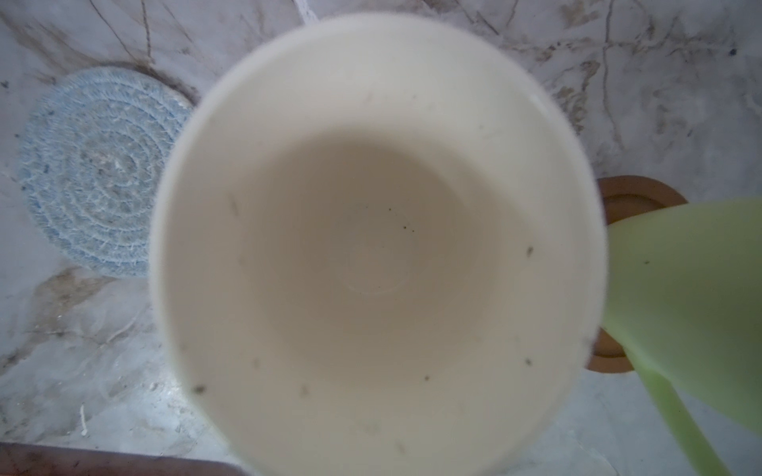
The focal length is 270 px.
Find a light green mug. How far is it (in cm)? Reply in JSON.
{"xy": [684, 300], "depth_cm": 9.5}
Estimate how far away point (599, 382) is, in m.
0.173
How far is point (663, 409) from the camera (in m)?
0.130
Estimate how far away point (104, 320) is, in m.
0.156
